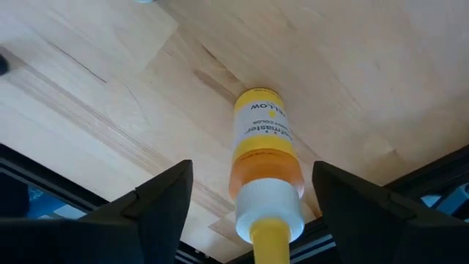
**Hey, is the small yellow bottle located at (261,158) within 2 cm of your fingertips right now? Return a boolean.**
True

